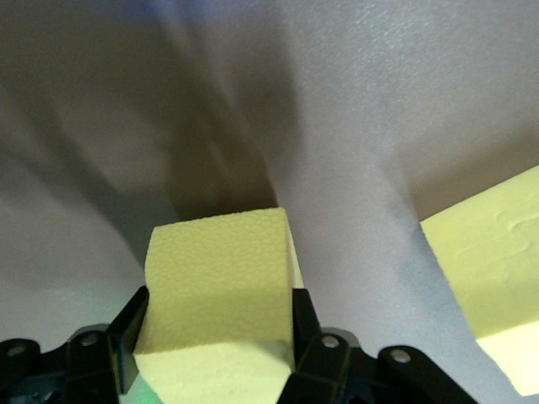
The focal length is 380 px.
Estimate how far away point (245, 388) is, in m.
0.133
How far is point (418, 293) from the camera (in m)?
0.210
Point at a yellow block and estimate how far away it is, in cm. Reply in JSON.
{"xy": [217, 336], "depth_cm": 11.9}
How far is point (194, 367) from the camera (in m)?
0.125
